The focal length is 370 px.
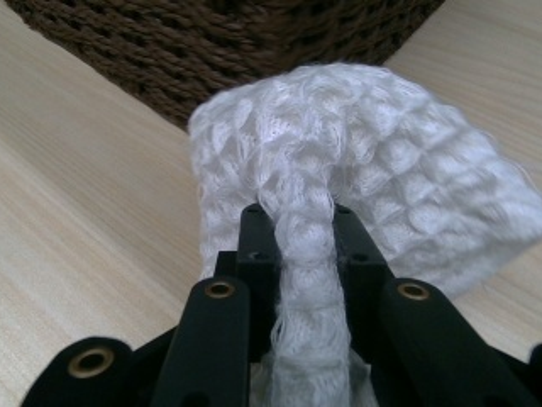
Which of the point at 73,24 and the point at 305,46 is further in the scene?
the point at 73,24

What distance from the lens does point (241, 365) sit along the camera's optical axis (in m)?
0.051

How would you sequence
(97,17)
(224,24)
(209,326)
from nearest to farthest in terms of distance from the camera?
1. (209,326)
2. (224,24)
3. (97,17)

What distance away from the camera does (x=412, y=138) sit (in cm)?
10.3

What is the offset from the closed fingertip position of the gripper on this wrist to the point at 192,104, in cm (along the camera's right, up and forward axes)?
(-4.2, 5.3, 5.9)

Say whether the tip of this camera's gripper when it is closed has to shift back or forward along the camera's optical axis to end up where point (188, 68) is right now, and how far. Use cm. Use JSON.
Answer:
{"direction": "forward", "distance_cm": 4.5}

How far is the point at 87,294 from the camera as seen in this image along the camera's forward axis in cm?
14.0

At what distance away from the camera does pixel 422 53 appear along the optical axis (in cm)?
23.6

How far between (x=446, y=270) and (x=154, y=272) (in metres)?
0.106

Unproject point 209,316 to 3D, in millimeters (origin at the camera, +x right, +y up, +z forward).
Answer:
(-10, -19, 61)

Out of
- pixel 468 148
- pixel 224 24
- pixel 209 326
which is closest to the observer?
pixel 209 326

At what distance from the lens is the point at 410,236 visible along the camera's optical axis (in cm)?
10.4

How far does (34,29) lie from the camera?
0.726ft

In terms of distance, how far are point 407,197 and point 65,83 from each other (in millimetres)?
191

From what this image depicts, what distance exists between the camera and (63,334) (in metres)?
0.132

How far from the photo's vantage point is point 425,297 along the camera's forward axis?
2.68 inches

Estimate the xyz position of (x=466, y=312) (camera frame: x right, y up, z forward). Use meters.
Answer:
(0.077, -0.043, 0.148)

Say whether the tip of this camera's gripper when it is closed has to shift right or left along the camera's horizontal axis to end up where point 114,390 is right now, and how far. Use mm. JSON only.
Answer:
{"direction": "left", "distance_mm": 27}

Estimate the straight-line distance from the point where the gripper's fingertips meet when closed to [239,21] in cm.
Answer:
7.3

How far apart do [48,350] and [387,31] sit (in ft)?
0.718

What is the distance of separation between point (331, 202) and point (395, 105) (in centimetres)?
3.6

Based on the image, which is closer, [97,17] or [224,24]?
[224,24]

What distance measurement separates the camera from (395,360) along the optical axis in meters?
0.061

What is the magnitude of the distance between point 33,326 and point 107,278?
30 mm

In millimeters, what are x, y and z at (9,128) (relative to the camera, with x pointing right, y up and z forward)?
(-132, 38, 180)
